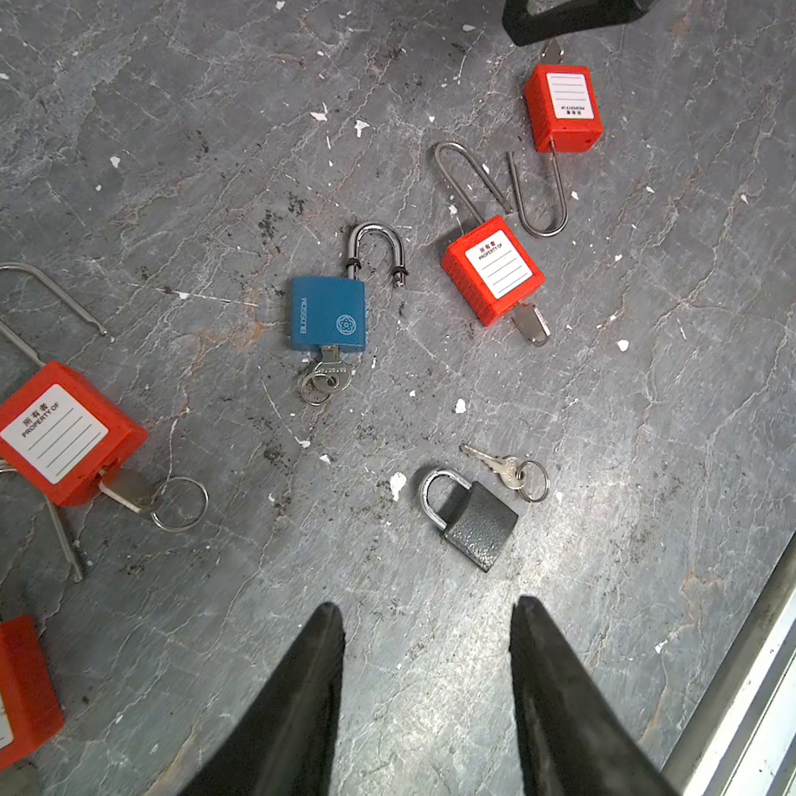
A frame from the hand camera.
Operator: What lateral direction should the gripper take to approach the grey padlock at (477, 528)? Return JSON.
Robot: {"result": "right"}
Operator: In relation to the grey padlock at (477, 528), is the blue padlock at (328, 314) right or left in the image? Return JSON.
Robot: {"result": "left"}
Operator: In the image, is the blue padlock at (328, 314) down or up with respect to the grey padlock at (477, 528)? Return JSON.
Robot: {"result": "up"}
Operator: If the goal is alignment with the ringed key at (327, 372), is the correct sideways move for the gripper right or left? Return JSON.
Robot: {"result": "left"}
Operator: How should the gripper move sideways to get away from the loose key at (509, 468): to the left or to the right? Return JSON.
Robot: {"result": "left"}
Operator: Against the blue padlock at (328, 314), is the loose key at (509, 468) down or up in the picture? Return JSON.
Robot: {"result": "down"}
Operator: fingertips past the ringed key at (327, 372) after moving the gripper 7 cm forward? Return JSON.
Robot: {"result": false}
